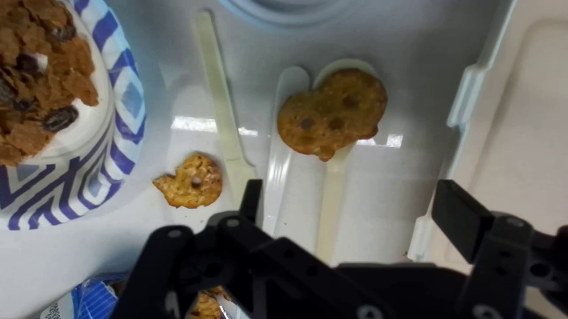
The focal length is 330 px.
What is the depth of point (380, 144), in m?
0.196
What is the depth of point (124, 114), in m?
0.146
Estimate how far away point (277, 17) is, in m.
0.159
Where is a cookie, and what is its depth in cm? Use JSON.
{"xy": [330, 115], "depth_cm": 17.9}
